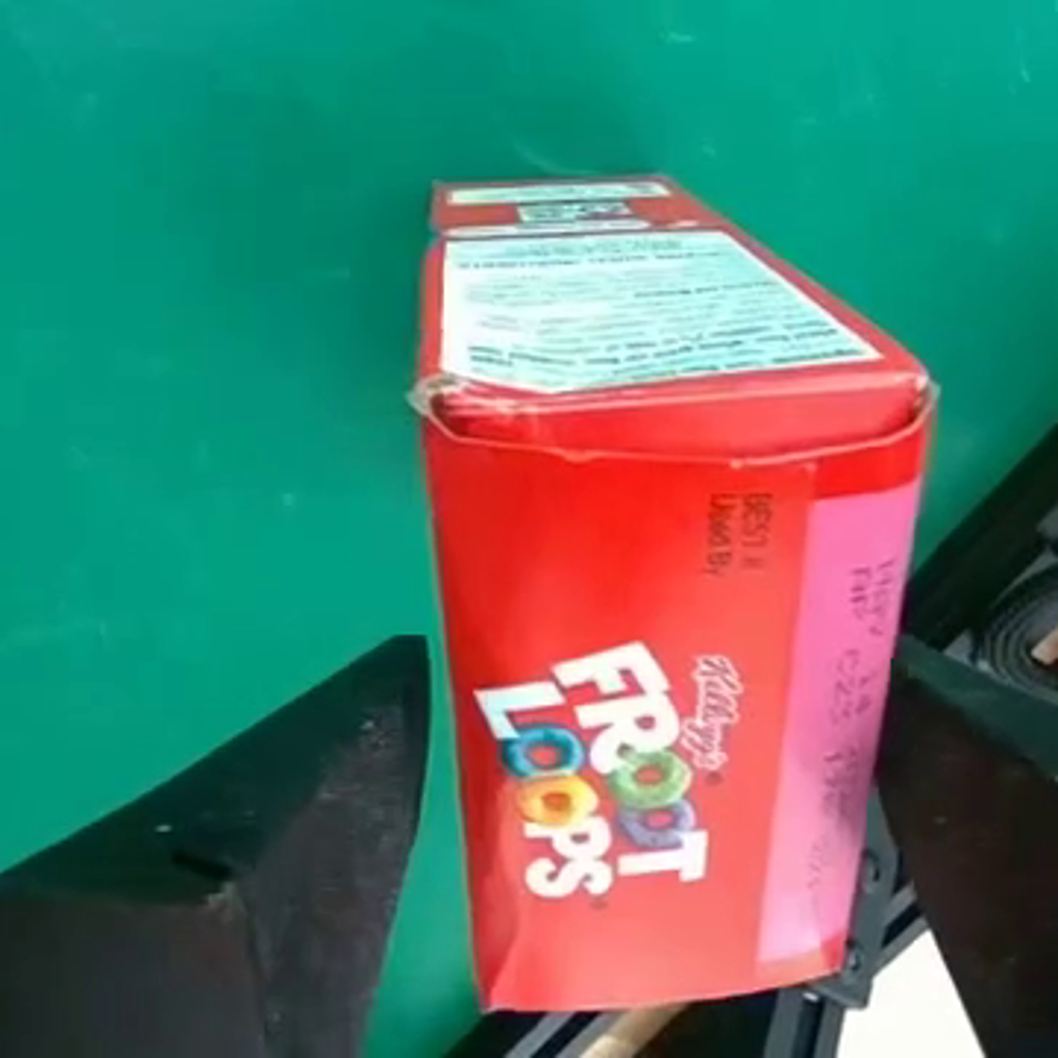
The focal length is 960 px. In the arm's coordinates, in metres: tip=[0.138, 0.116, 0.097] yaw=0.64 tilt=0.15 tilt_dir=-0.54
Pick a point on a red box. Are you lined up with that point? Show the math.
Red box: pixel (659, 574)
Where the gripper would land: (673, 687)
Error right in the image ≈ -0.006 m
Error up in the image ≈ 0.027 m
Image right, in the arm's axes = (cos(yaw), sin(yaw)) = (cos(0.64), sin(0.64)) = (0.802, 0.597)
Image up, in the arm's axes = (-sin(yaw), cos(yaw)) = (-0.597, 0.802)
Move = error right × image right + error up × image up = -0.006 × (0.802, 0.597) + 0.027 × (-0.597, 0.802) = (-0.021, 0.018) m
Target = tip + move = (0.138, 0.116) + (-0.021, 0.018) = (0.117, 0.134) m
Distance to move = √((-0.021)² + 0.018²) = 0.028 m
Lined up (within 0.02 m)? 0.028 ≥ 0.02, so no
